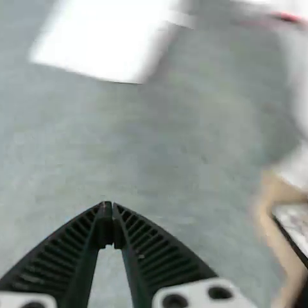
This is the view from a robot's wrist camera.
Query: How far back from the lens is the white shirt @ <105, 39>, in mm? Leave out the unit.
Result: 362
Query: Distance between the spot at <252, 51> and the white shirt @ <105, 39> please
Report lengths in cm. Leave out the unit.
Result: 17.5
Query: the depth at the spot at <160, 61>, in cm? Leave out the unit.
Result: 34.6
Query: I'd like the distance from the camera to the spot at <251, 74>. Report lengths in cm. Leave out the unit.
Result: 33.0
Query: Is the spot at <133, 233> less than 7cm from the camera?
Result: no
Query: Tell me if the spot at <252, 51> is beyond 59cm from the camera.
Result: no
